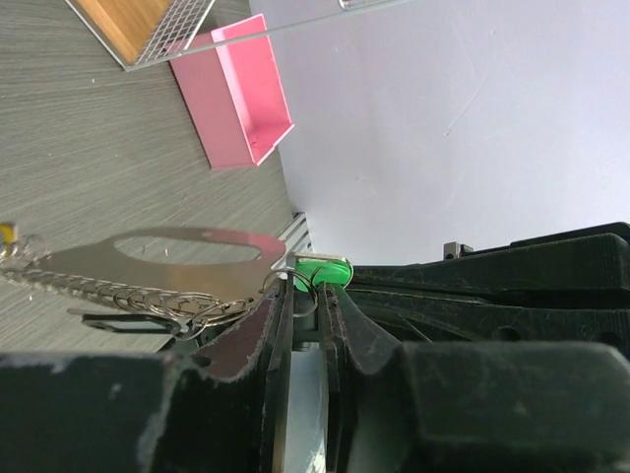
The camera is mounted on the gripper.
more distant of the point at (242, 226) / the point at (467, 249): The point at (242, 226).
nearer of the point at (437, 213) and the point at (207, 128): The point at (207, 128).
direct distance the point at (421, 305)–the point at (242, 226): 485 mm.
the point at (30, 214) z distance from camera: 316 mm.
